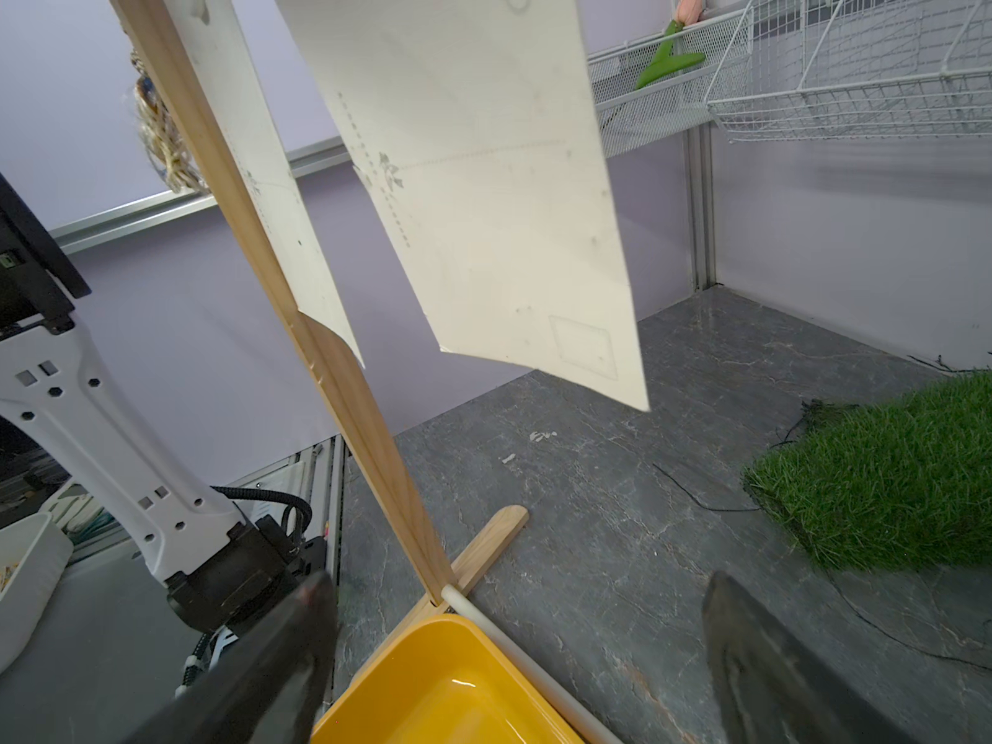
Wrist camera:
the hanging postcards seen at [483, 193] horizontal side vs hand	Left
Up or down in image to aim the gripper at the hanging postcards seen at [483, 193]	Up
end effector approach distance the hanging postcards seen at [483, 193]	6.3 cm
